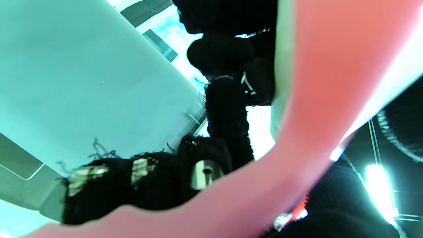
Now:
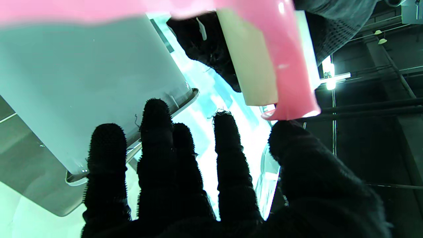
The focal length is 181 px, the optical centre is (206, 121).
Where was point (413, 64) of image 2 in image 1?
out of view
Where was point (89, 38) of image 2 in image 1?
[98, 81]
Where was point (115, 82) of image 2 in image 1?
[133, 116]
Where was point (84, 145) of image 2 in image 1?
hidden
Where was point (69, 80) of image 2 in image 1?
[91, 128]
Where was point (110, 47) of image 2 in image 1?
[120, 83]
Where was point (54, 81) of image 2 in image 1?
[77, 132]
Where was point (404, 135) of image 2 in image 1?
out of view
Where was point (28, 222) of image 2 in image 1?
out of view
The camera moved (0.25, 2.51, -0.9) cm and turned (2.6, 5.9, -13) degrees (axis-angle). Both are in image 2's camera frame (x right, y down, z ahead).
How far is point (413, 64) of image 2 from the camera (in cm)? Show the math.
Match in image 1: out of view, so can't triangulate
Depth by eye ≈ 285.0 cm
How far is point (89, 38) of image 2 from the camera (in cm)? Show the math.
Match in image 1: (98, 81)
Lens distortion: small
Without the rotation = (98, 81) rotated by (-2.6, -5.9, 13) degrees = (85, 60)
Shift in y = 60 - 38 = 22 px
Pixels from centre = 60 - 121 = -61 px
Depth = (focal length * move down - pixels from centre * move ahead) / shift = (181 * 2.51 - (-61) * (-0.9)) / 22 = (454.31 - 54.9) / 22 = 399.41 / 22 = 18.2 cm
